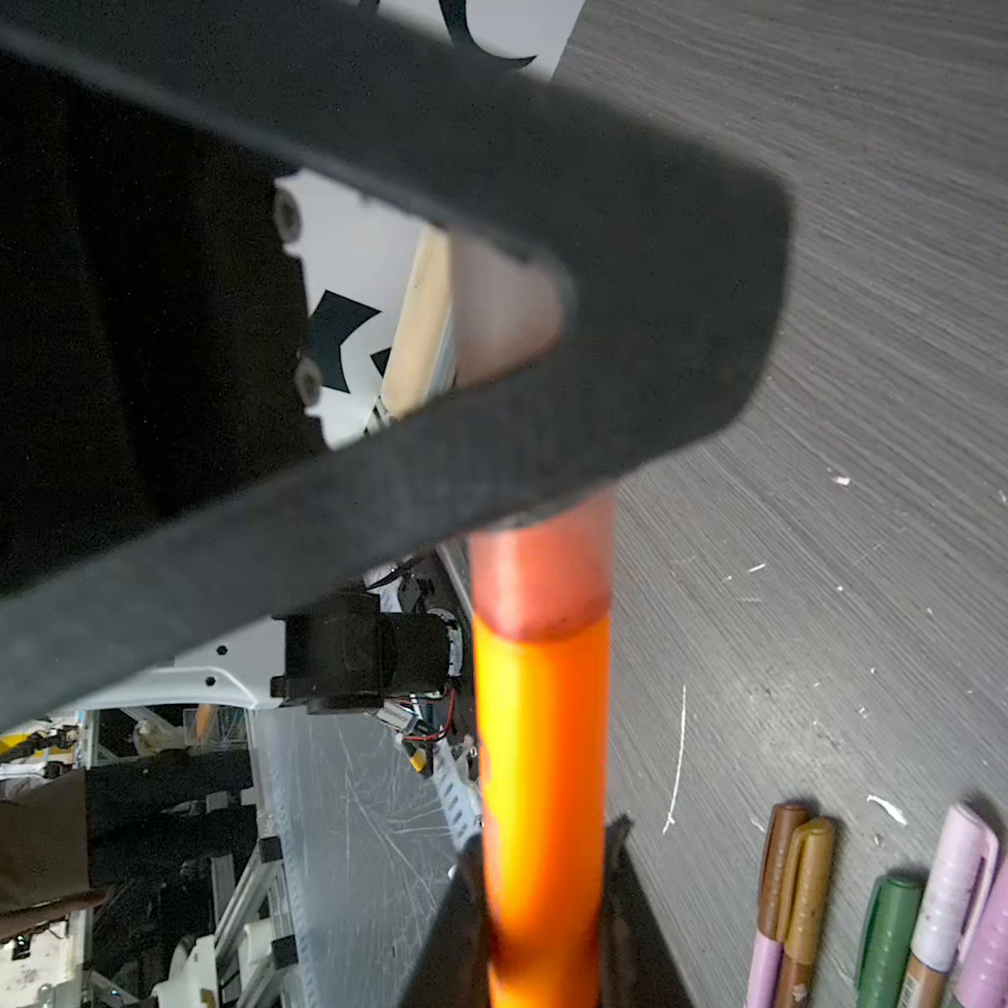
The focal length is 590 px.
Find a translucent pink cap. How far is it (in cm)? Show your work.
Position in the image: (967, 851)
Edge pixels: (934, 969), (978, 817)
Size in the image = sqrt((978 - 934)^2 + (969 - 817)^2) = 158 px
Actual size: about 5.7 cm
Distance from the camera = focal length * actual size / size in the image = 590 * 5.7 / 158 = 21.3 cm
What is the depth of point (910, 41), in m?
0.27
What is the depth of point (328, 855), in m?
0.65
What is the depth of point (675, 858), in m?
0.32
